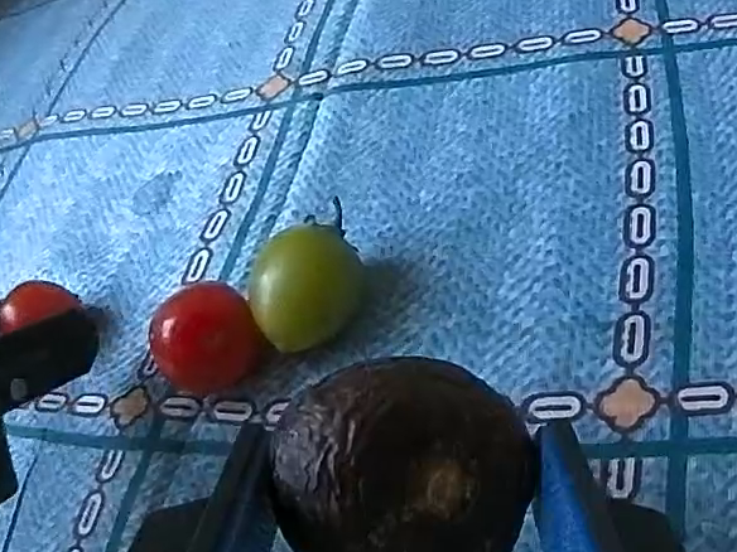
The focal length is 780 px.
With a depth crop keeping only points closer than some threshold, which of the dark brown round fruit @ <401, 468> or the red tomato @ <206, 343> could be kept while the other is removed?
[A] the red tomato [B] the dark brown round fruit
[B]
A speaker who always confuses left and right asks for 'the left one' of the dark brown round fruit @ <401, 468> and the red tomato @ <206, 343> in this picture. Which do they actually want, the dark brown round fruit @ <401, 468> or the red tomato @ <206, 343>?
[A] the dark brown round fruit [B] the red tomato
[A]
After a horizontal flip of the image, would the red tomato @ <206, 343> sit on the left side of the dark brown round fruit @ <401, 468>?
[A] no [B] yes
[A]
